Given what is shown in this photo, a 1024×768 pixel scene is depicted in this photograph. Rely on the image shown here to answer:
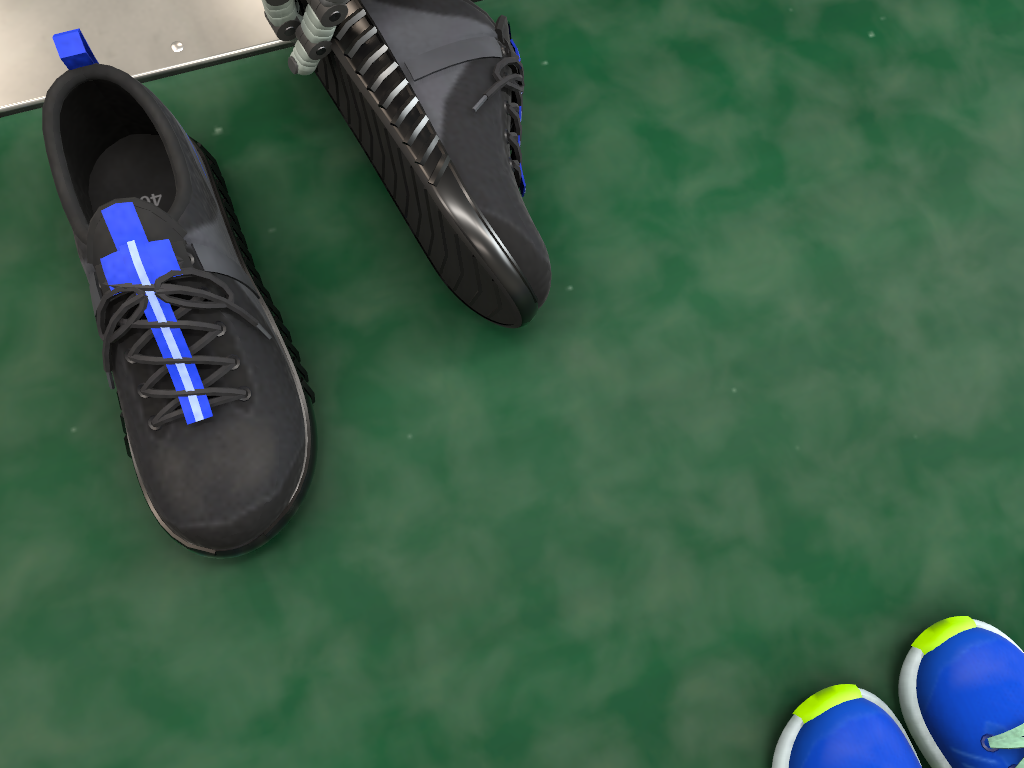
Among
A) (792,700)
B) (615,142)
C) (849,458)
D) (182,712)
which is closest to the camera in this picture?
(182,712)

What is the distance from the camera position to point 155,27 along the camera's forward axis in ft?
1.639

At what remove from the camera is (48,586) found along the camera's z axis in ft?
1.373

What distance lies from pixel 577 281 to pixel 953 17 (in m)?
0.352

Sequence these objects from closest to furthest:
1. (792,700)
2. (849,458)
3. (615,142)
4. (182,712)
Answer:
(182,712) < (792,700) < (849,458) < (615,142)

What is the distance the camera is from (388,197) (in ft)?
1.609

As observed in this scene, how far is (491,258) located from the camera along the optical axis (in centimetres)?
39.3

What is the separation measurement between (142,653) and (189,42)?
1.216ft

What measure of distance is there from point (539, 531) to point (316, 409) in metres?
0.147

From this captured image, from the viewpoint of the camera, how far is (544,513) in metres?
0.453

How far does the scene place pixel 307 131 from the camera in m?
0.496

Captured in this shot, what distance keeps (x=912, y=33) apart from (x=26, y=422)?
0.633 metres

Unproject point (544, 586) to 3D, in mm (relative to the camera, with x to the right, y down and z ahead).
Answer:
(18, 115, 443)

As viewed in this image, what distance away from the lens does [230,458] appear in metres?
0.395

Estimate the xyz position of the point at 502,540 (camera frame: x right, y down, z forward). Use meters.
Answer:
(-0.005, 0.089, 0.447)

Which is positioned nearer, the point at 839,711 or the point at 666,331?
the point at 839,711

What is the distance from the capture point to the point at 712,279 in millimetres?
499

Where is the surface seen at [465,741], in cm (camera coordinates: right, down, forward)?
(-2.5, 19.2, 42.0)

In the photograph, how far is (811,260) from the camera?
0.509m

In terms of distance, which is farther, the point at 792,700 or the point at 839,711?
the point at 792,700

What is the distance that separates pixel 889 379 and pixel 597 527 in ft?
0.693

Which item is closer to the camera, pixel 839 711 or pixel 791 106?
pixel 839 711

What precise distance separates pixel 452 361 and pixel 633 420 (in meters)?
0.115
